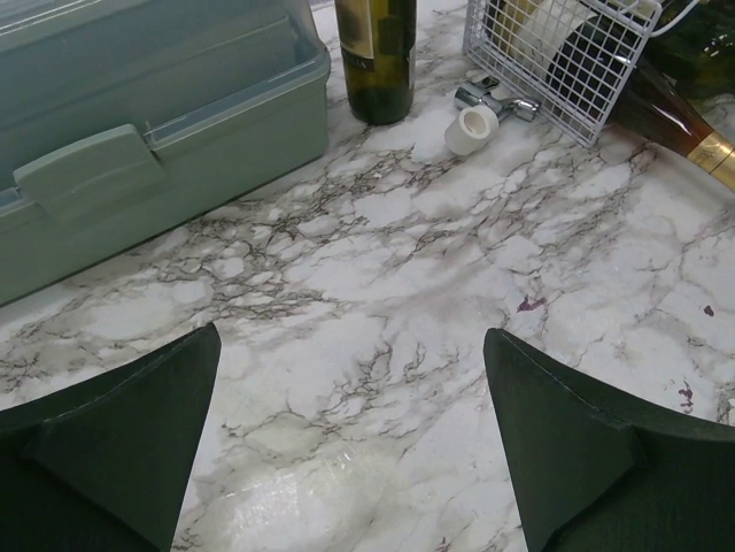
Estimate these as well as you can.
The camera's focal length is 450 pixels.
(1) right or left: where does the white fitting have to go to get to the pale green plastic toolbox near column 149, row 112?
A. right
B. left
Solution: B
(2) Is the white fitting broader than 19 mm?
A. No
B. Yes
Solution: B
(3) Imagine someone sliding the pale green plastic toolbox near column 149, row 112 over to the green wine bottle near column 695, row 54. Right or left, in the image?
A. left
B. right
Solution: B
